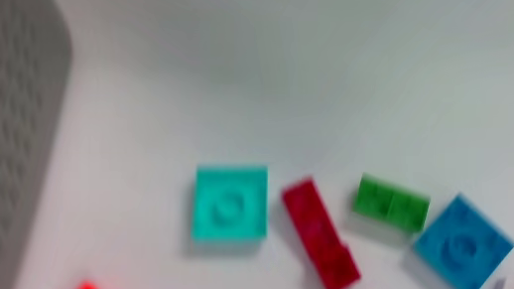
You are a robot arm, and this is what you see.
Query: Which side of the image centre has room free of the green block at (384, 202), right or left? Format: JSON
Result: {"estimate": "left"}
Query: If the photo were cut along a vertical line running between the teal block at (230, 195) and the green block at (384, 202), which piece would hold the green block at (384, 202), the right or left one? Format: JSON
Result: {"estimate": "right"}
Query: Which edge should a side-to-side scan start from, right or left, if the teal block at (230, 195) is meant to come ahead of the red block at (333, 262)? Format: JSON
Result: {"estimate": "left"}
